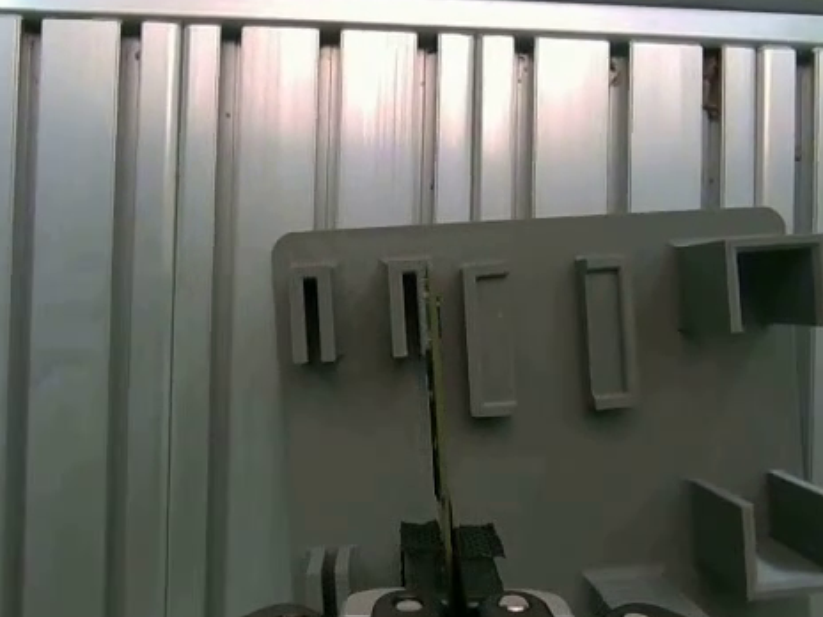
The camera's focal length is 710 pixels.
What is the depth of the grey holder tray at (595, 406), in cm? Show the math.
Real span ≈ 20.6 cm
Edges: (287, 459), (799, 431)
Span in the image = √((799 − 287)² + (459 − 431)²) = 513 px
Depth = focal length × real span / span in the image = 710 × 20.6 / 513 = 28.5 cm
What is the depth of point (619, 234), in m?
0.281
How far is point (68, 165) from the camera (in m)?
0.279
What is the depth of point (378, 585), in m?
0.272
